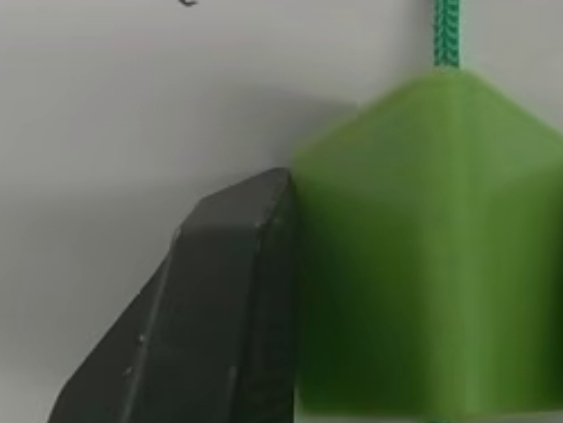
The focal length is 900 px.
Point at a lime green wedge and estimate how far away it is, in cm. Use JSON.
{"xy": [442, 252], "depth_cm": 8.0}
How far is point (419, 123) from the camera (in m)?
0.09
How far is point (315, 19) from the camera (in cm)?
10.9
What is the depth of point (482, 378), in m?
0.08
